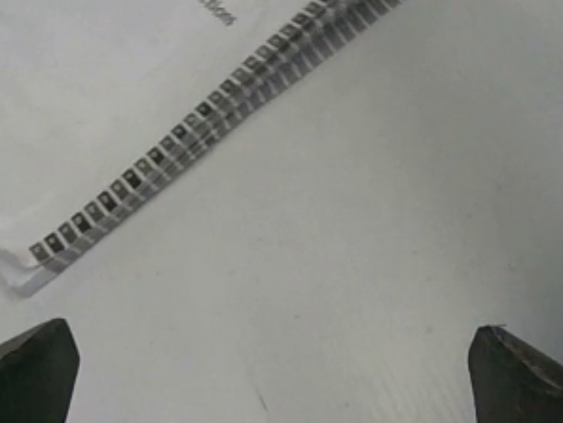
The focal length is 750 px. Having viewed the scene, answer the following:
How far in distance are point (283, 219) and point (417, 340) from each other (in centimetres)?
8.4

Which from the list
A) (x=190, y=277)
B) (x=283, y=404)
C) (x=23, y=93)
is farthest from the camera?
(x=23, y=93)

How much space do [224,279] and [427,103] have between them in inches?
5.20

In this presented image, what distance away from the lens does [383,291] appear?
33.7 cm

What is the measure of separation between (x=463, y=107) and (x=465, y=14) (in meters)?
0.05

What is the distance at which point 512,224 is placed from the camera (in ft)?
1.13

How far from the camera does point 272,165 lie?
1.190 feet

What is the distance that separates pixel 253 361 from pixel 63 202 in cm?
11.8

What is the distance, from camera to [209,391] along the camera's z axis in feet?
1.07

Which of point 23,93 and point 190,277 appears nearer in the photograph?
point 190,277

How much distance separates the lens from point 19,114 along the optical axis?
37.5 cm

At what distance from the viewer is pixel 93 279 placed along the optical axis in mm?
348

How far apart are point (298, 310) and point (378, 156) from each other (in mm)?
85

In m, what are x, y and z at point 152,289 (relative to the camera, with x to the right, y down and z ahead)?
(-0.060, 0.036, 0.345)

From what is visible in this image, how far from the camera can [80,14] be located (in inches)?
15.53

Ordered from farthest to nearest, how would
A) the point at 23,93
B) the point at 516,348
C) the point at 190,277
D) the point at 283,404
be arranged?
the point at 23,93 → the point at 190,277 → the point at 283,404 → the point at 516,348

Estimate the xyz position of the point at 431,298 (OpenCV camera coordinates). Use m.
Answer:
(0.068, 0.040, 0.334)

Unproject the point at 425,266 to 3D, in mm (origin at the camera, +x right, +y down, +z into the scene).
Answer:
(66, 26, 340)

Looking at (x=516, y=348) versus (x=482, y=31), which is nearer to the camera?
(x=516, y=348)

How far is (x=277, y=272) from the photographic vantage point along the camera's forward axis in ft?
1.13

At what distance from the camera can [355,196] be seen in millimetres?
354

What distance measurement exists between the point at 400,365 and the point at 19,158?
208mm
